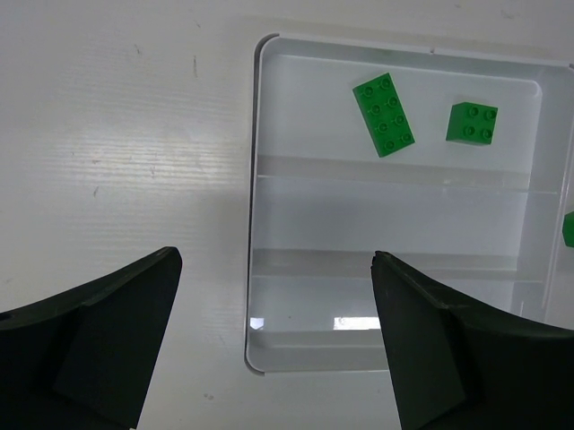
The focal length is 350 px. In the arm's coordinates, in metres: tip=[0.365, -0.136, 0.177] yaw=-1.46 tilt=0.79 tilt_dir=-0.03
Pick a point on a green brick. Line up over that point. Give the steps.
Green brick: at (378, 98)
Spot straight below the gripper: (257, 223)
Offset right in the image ≈ 0.102 m
Offset up in the image ≈ 0.102 m
Image right, in the arm's axes = (cos(yaw), sin(yaw)) = (cos(-1.46), sin(-1.46)) = (0.111, -0.994)
Image up, in the arm's axes = (-sin(yaw), cos(yaw)) = (0.994, 0.111)
Move = offset right · image right + offset up · image up = 0.102 · (0.111, -0.994) + 0.102 · (0.994, 0.111) = (0.113, -0.090) m
Target = tip + move = (0.365, -0.136) + (0.113, -0.090) = (0.478, -0.226) m
Distance to move = √(0.113² + (-0.090)²) = 0.144 m
Lined up already (within 0.02 m)? 0.144 ≥ 0.02, so no
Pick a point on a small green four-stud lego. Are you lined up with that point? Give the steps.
Small green four-stud lego: at (569, 242)
Spot straight below the gripper: (257, 223)
Offset right in the image ≈ 0.308 m
Offset up in the image ≈ -0.024 m
Image right, in the arm's axes = (cos(yaw), sin(yaw)) = (cos(-1.46), sin(-1.46)) = (0.111, -0.994)
Image up, in the arm's axes = (-sin(yaw), cos(yaw)) = (0.994, 0.111)
Move = offset right · image right + offset up · image up = 0.308 · (0.111, -0.994) + (-0.024) · (0.994, 0.111) = (0.010, -0.309) m
Target = tip + move = (0.365, -0.136) + (0.010, -0.309) = (0.375, -0.445) m
Distance to move = √(0.010² + (-0.309)²) = 0.309 m
Lined up (within 0.02 m)? 0.309 ≥ 0.02, so no
